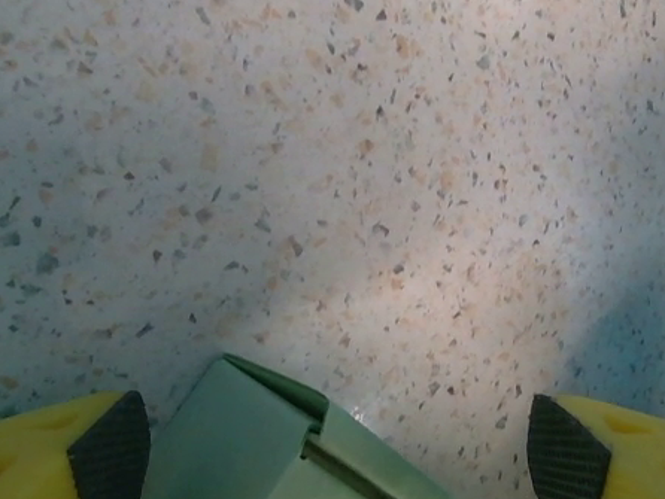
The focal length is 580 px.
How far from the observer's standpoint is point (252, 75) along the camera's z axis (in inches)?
4.59

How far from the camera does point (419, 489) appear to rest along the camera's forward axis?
3.66 inches

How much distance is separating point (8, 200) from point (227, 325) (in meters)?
0.05

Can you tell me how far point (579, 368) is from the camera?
17.2 centimetres

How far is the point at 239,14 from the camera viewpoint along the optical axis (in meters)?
0.11

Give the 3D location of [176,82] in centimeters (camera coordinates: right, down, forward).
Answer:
(-3.0, -3.2, 10.9)

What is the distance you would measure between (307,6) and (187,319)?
70 mm

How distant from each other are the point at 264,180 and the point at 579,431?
0.240ft

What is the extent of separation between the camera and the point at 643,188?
0.600ft

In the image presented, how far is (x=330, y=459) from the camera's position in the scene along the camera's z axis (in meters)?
0.09

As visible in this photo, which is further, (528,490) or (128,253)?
(528,490)

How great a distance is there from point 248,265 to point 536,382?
3.63 inches

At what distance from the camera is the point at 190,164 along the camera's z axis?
112mm

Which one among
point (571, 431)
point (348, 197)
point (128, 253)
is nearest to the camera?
point (571, 431)

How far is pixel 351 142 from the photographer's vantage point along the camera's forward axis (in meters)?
0.13

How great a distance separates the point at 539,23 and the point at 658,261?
8.9 cm

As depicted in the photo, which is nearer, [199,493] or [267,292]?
[199,493]

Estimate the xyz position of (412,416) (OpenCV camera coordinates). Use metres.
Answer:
(0.019, 0.040, 0.143)

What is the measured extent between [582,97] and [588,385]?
0.09 meters

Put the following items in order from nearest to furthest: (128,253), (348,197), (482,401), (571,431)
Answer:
(571,431) < (128,253) < (348,197) < (482,401)

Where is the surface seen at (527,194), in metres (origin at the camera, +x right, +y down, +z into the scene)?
(0.053, -0.015, 0.157)

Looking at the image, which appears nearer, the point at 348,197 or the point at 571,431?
the point at 571,431

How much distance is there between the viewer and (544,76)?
158 millimetres
